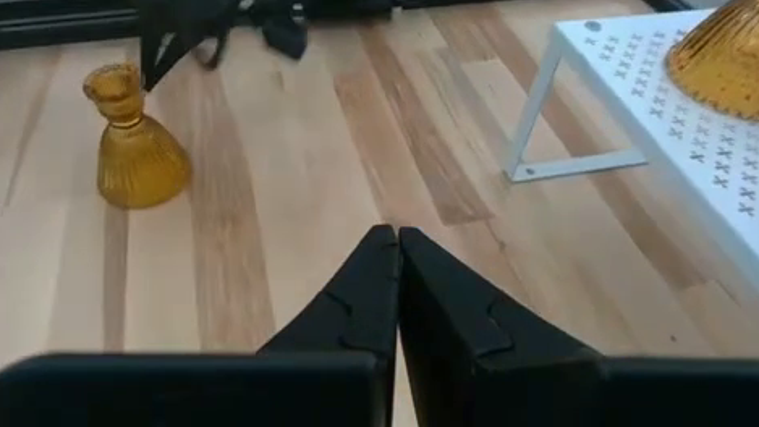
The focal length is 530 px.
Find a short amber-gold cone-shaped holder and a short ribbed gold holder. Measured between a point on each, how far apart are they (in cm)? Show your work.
Short amber-gold cone-shaped holder: at (743, 59), depth ≈ 26.3 cm
Short ribbed gold holder: at (143, 157), depth ≈ 36.8 cm
Offset in the image plane ≈ 34.6 cm
Depth offset = 36.8 - 26.3 = 10.5 cm
Total distance = √(offset in the image plane² + depth offset²) = √(34.6² + 10.5²) = 36.2 cm
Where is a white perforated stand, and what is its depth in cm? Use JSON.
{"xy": [725, 156], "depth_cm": 24.8}
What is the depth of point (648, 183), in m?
0.419
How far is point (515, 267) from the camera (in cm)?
36.0
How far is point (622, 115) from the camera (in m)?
0.275
